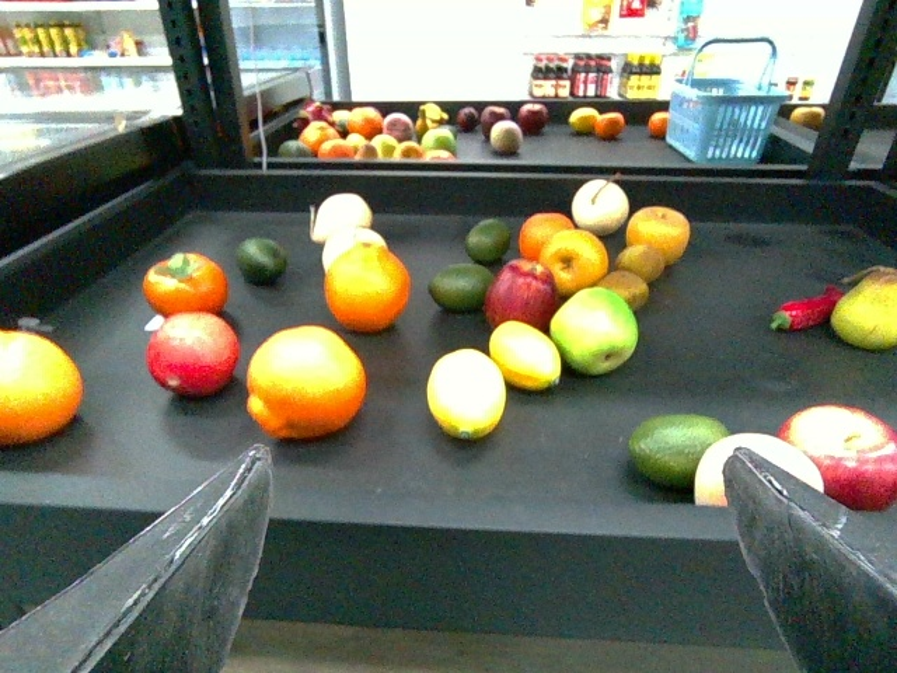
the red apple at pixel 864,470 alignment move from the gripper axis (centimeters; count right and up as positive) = 27.8, -19.7
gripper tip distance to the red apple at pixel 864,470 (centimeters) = 40.1
